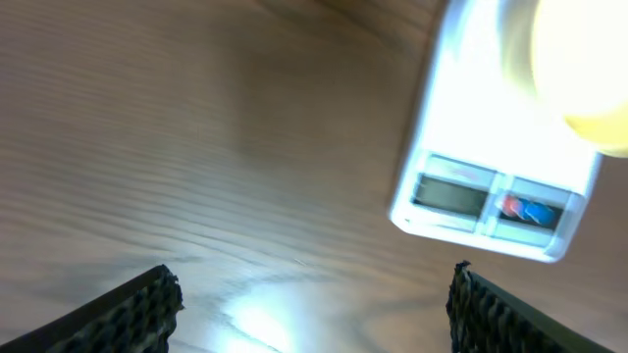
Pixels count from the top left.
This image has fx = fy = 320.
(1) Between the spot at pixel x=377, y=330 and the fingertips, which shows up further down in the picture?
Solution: The spot at pixel x=377, y=330.
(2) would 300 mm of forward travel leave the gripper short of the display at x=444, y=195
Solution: No.
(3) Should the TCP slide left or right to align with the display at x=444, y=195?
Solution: right
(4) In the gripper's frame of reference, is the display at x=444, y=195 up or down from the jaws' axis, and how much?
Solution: Down: 45 mm.
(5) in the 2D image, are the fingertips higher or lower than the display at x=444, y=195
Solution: Lower.
